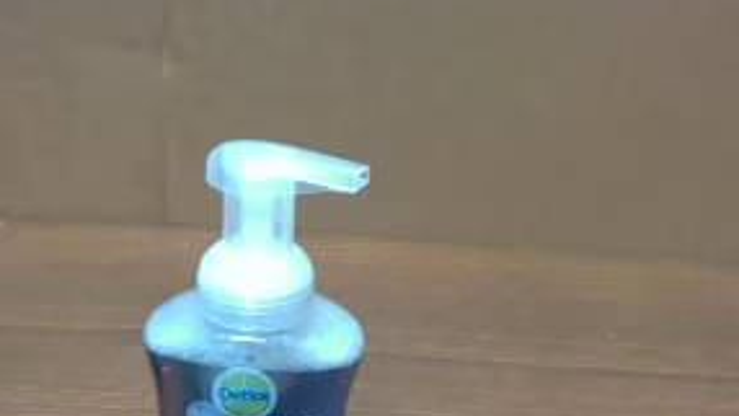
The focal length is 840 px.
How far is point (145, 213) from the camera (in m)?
0.63
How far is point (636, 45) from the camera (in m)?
0.57
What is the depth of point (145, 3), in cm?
55.9
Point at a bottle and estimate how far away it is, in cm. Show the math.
Position in the image: (251, 339)
Endpoints: (147, 346), (359, 352)
Span in the image = √((359 - 147)² + (352 - 346)²) = 212 px
Actual span ≈ 7.9 cm
Depth = focal length × actual span / span in the image = 840 × 7.9 / 212 = 31.3 cm
